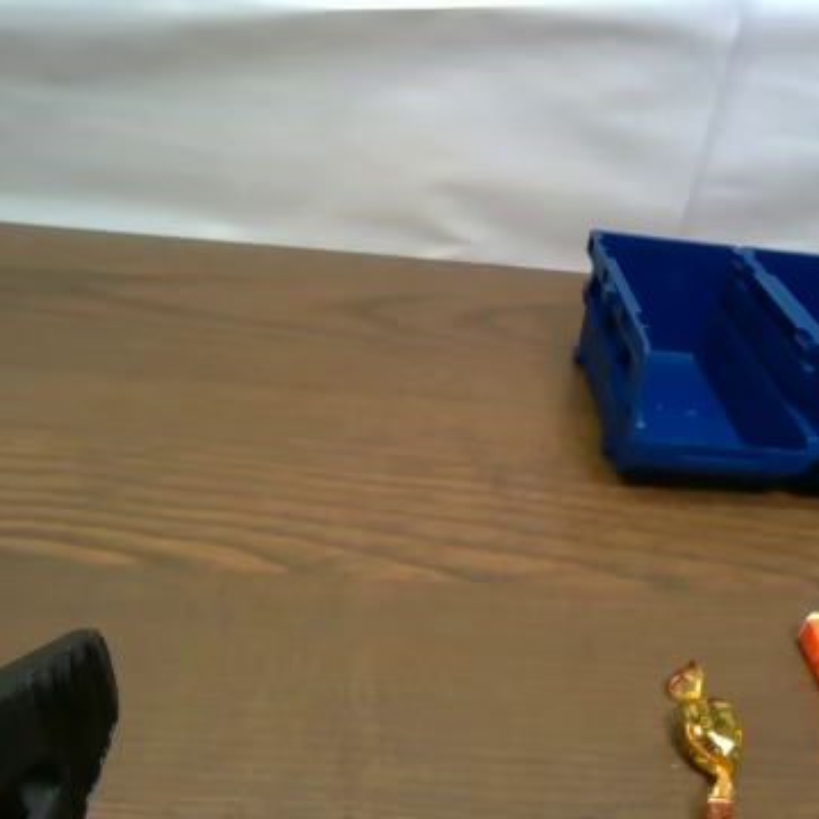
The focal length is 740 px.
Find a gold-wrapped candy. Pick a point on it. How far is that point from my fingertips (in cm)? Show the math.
Where the fingertips would meet: at (456, 684), depth ~ 9.6 cm
Gold-wrapped candy: at (710, 735), depth ~ 26.2 cm
Forward = object depth - fingertip depth = 26.2 - 9.6 = 16.6 cm
Right of the fingertips ~ 9.1 cm
Down from the fingertips ~ 8.0 cm
Distance = sqrt(forward**2 + right**2 + down**2) = sqrt(16.6**2 + 9.1**2 + 8.0**2) = 20.6 cm
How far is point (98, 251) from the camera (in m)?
0.559
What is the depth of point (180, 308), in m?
0.499
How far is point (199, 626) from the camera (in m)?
0.290
